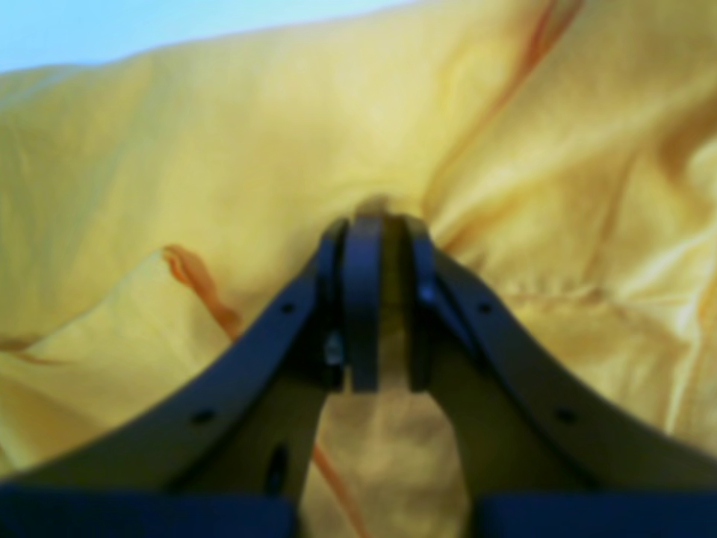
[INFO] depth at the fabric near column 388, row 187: 126 millimetres.
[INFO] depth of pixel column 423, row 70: 123 millimetres.
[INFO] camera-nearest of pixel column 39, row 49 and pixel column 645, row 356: Pixel column 645, row 356.
